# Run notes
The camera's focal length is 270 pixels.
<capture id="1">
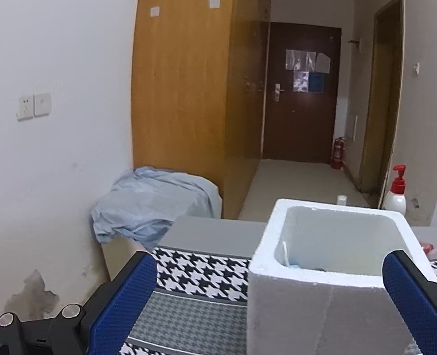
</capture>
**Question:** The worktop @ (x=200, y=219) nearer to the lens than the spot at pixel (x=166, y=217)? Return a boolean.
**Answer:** true

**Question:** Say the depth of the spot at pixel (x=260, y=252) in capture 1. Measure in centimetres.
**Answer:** 25.2cm

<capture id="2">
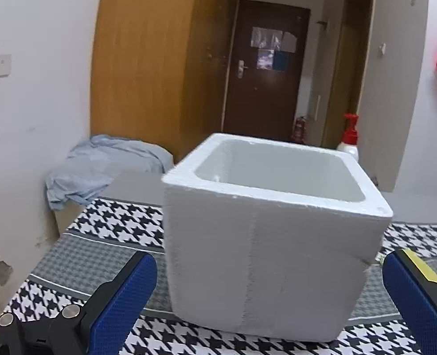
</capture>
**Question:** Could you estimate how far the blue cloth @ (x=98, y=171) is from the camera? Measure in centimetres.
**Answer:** 120.6cm

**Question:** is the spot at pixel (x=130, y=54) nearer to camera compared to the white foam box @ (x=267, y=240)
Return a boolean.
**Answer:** false

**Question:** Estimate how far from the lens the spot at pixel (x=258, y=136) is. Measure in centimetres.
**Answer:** 401.5cm

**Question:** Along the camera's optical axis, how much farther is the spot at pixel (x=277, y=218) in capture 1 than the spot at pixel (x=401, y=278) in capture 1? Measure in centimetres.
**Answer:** 24.0cm

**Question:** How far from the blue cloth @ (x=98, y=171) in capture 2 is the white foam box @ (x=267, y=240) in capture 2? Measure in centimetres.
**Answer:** 118.1cm

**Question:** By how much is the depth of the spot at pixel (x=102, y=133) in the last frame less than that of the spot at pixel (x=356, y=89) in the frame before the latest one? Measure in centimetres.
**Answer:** 151.4cm

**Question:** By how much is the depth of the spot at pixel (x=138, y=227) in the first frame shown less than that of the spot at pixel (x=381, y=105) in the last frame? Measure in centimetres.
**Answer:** 38.3cm

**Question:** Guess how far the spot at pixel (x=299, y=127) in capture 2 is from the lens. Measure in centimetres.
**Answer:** 371.7cm

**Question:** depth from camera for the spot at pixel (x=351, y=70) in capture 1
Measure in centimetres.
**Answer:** 328.6cm

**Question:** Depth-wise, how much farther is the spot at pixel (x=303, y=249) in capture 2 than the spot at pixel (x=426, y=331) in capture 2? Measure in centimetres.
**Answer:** 13.6cm

